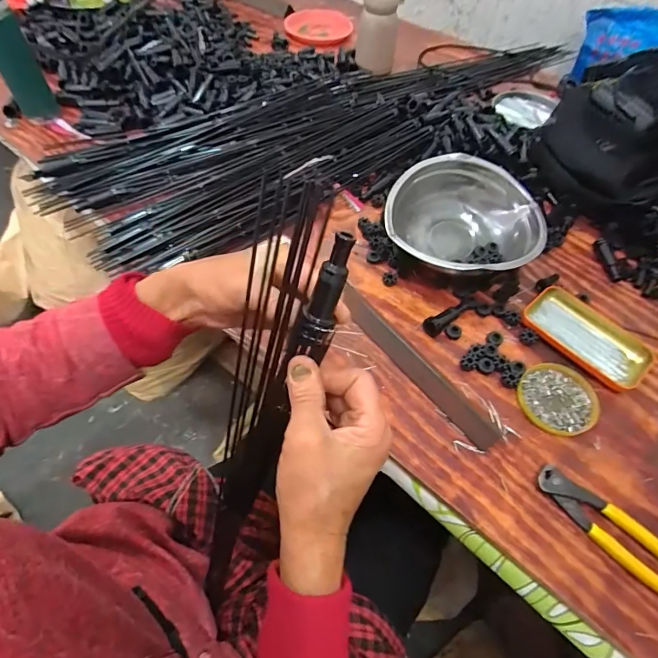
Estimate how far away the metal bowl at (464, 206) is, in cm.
55.6
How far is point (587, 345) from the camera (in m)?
0.50
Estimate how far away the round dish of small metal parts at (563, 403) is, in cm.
46.8
